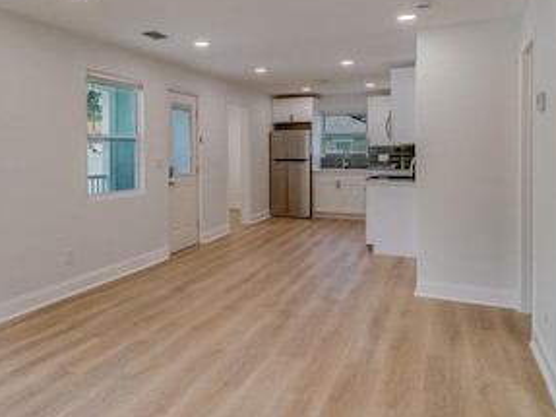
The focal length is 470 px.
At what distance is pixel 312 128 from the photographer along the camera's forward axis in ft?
30.5

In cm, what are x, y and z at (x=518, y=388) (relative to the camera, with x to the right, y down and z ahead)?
(121, 94, 296)

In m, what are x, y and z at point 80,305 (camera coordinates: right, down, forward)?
(-1.70, 0.82, 3.83)

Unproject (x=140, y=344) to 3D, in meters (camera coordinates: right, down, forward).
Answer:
(-0.95, 0.90, 3.15)

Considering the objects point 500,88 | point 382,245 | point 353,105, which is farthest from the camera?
point 353,105

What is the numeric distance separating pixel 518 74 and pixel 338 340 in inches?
99.6

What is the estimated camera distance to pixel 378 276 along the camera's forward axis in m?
5.31

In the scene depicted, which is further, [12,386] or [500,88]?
[500,88]

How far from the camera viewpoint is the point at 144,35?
4113 millimetres

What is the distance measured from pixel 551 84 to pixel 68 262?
3.71 metres

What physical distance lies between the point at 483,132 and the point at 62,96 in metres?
3.62

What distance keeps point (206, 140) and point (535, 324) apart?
14.7 feet

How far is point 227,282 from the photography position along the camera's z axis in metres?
4.79

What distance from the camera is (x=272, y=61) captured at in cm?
567

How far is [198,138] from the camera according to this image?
640 cm

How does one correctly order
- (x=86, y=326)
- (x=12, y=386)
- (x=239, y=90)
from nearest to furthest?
(x=12, y=386), (x=86, y=326), (x=239, y=90)

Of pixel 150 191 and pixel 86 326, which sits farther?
pixel 150 191

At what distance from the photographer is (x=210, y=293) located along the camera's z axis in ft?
14.4

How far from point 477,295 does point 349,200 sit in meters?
4.90

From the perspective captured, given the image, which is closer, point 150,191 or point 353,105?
point 150,191

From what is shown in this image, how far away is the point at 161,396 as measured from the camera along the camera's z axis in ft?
8.26

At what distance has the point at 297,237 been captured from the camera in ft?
24.0

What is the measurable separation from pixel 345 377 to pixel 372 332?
802 mm
